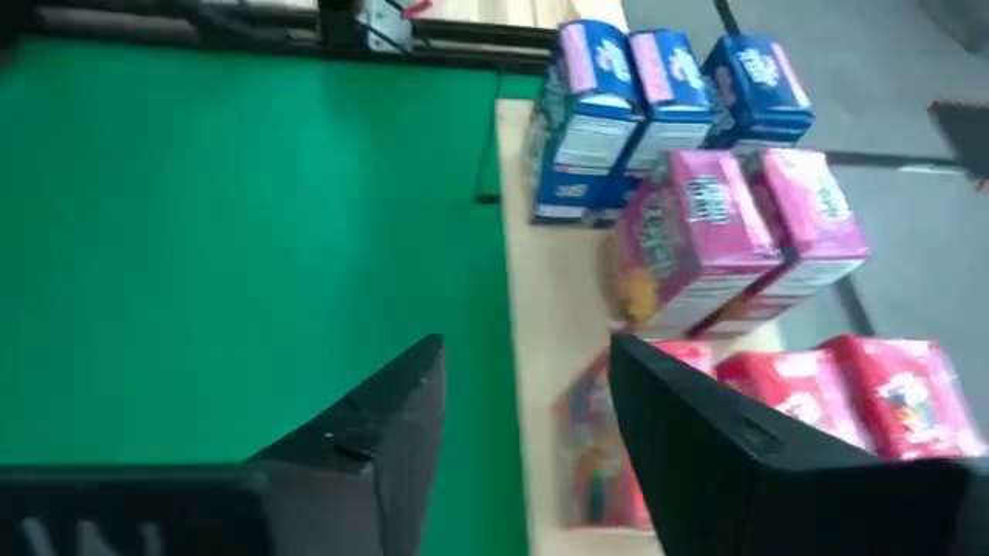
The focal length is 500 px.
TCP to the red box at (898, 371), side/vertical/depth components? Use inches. I'd say 6.8 inches right, 2.5 inches down and 3.9 inches forward.
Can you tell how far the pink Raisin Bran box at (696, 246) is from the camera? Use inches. 9.5 inches, roughly.
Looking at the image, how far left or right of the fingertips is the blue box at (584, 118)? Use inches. 1.6 inches right.
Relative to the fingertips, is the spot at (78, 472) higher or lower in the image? In the image, the spot at (78, 472) appears lower than the fingertips.
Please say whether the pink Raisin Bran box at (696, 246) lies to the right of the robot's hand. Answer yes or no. Yes
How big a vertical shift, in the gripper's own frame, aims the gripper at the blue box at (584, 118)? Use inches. Should be 1.6 inches up.
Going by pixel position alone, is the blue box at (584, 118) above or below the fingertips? In the camera image, the blue box at (584, 118) is above the fingertips.
